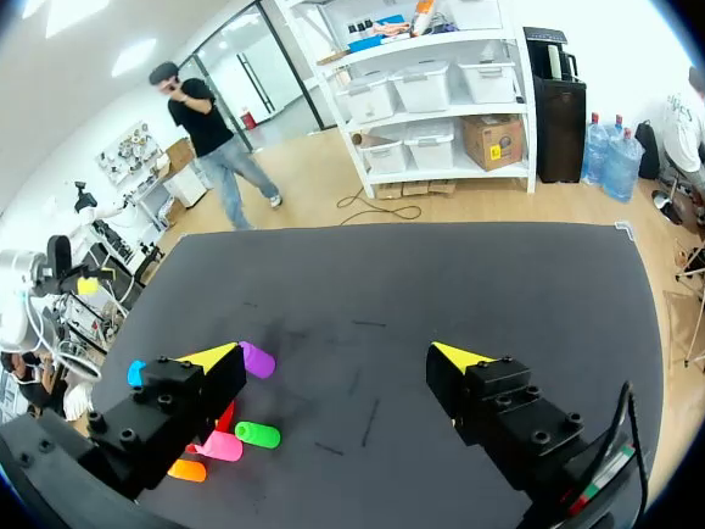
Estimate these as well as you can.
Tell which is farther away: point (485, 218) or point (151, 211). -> point (151, 211)
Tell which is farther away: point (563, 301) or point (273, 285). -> point (273, 285)
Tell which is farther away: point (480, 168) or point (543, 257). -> point (480, 168)
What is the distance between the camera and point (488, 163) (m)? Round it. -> roughly 1.2 m
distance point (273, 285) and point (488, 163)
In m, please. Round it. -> roughly 1.4 m
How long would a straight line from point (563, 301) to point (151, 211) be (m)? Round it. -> roughly 4.5 m
